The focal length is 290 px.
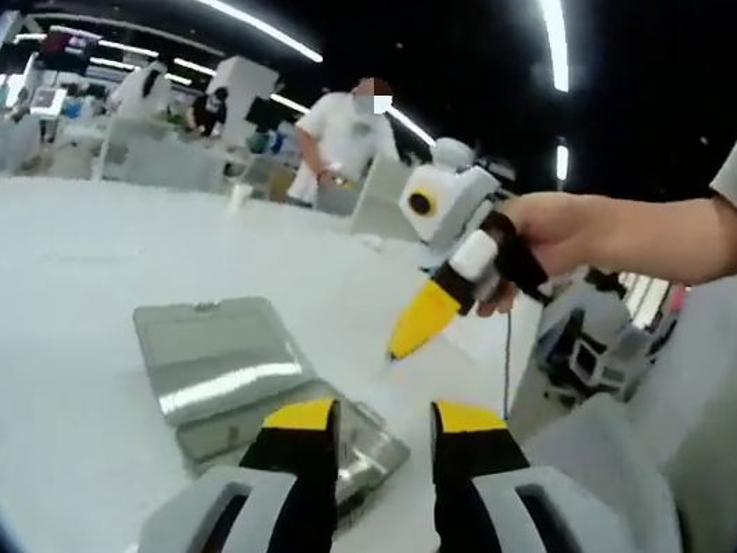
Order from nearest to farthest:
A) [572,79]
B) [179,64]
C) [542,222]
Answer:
[542,222] < [572,79] < [179,64]

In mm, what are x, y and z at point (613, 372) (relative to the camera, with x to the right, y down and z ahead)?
(2119, 839, 1803)

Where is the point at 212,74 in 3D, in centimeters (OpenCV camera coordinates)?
(-281.7, -358.6, 378.3)

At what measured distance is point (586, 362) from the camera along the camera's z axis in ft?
6.442

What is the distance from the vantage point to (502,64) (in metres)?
2.415

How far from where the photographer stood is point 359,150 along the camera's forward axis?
4.947 ft

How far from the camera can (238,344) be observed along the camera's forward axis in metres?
0.273

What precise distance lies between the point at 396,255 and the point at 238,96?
4.307 metres

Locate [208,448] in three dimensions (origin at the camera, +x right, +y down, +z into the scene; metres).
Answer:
(-0.133, 0.140, 0.186)

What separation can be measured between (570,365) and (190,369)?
287.1 cm

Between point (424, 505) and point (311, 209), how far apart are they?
1449 mm

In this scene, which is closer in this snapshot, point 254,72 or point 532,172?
point 254,72

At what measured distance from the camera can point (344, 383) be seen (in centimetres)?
36.1

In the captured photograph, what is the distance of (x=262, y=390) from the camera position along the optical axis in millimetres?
248

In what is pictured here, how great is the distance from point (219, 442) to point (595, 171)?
16.068ft

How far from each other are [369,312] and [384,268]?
1.232 feet

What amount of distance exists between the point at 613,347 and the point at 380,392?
98.62 inches

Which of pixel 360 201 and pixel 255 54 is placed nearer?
pixel 360 201

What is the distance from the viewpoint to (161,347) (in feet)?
0.689

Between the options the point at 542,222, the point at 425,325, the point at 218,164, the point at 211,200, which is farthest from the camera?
the point at 218,164

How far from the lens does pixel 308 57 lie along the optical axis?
3.826 metres

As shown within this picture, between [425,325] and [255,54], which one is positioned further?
[255,54]

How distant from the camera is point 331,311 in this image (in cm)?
54.0
